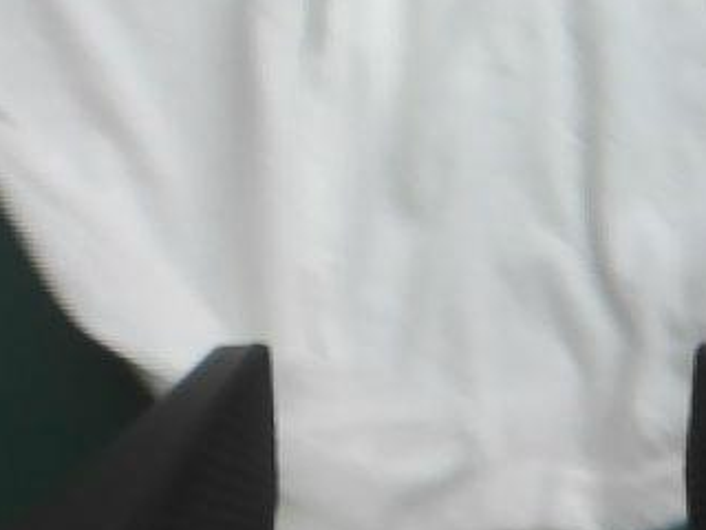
What's the distance to point (217, 221) from the camera position, in millimeters? No need to be exact. Reply in plain English.
About 309 mm.
Next: point (610, 244) or point (221, 495), which is closer to the camera? Reply in plain English.
Pretty sure it's point (221, 495).
How much distance lies between point (651, 191) and point (133, 444), point to point, in millimeters? No need to be exact. Reply in plain English.
262 mm
How far back from the lens is point (651, 191), in millimeters? No need to be exact. Reply in plain English.
It's 332 mm away.
How far off is point (71, 204) from point (638, 199), in millimeters? No need to be exact. Reply in plain English.
The distance is about 165 mm.
Check whether point (71, 204) lies at a greater depth than point (133, 444). (Y/N)
Y.
Is point (638, 199) less than 100 mm away from where the picture was taken? (Y/N)
N.
